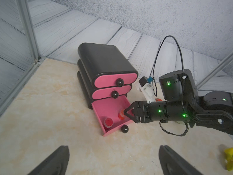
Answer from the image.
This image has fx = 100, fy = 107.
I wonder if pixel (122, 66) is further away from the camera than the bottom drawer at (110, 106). Nope
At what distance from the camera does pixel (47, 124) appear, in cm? 31.0 centimeters
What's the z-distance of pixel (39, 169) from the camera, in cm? 5.9 centimeters
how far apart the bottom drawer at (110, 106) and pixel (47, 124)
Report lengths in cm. 24.0 centimeters
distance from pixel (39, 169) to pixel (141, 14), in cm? 60.6 centimeters
